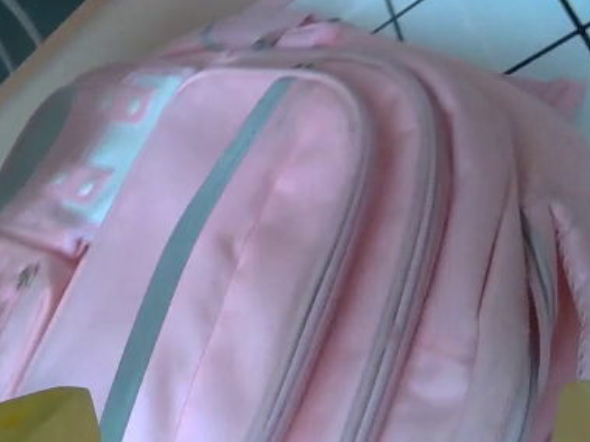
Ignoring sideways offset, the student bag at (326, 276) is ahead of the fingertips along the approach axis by 0.12 metres.
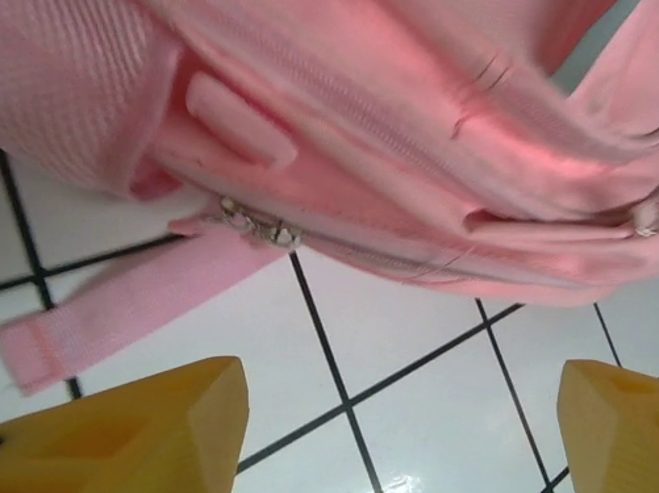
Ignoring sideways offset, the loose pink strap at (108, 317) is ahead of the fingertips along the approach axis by 0.09 metres.
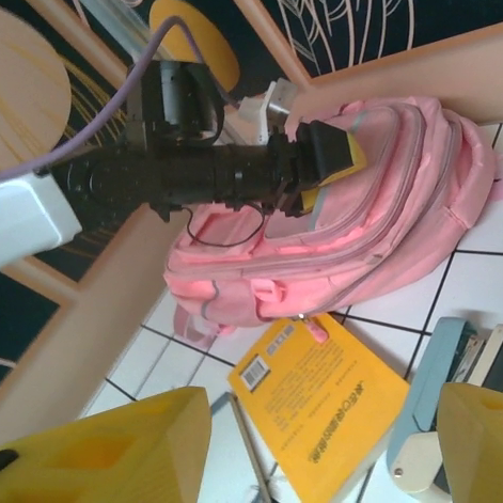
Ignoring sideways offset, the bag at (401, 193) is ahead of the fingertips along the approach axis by 0.35 metres.
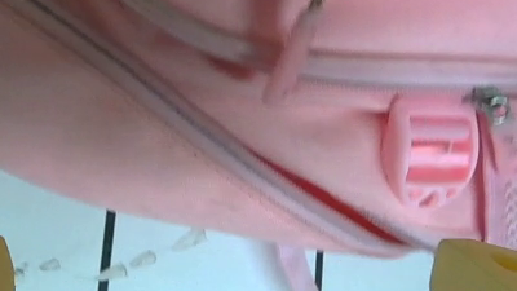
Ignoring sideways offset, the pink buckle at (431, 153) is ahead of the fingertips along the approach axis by 0.07 metres.
